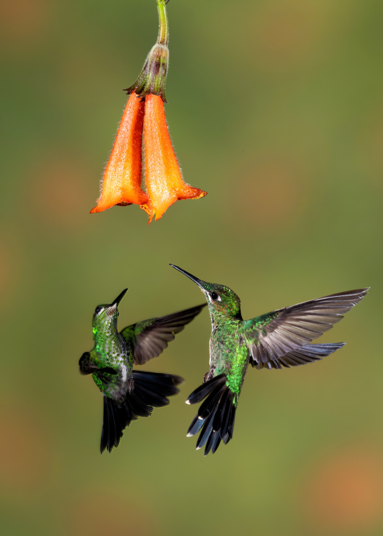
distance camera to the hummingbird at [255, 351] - 44 centimetres
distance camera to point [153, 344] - 48 centimetres
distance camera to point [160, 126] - 38 centimetres
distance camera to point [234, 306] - 44 centimetres
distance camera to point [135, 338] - 48 centimetres
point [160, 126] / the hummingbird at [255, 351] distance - 13 centimetres
